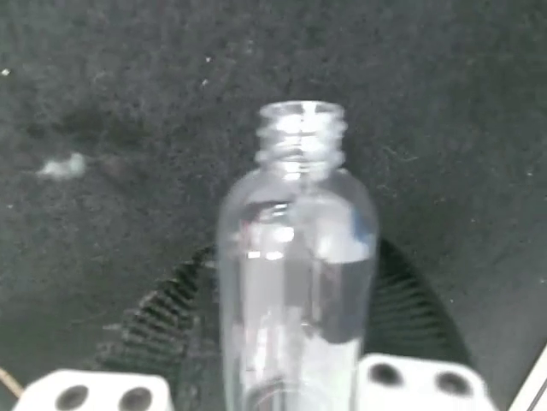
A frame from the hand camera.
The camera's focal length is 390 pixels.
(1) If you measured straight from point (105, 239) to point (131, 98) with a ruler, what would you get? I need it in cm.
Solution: Somewhere around 4.3 cm.
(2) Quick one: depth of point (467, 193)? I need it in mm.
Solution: Somewhere near 127 mm.
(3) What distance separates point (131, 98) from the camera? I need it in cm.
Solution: 10.4 cm, roughly.
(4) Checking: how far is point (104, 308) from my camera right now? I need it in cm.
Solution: Roughly 12.7 cm.
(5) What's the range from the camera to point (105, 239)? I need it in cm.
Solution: The camera is 11.8 cm from point (105, 239).
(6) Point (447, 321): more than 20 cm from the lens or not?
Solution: no
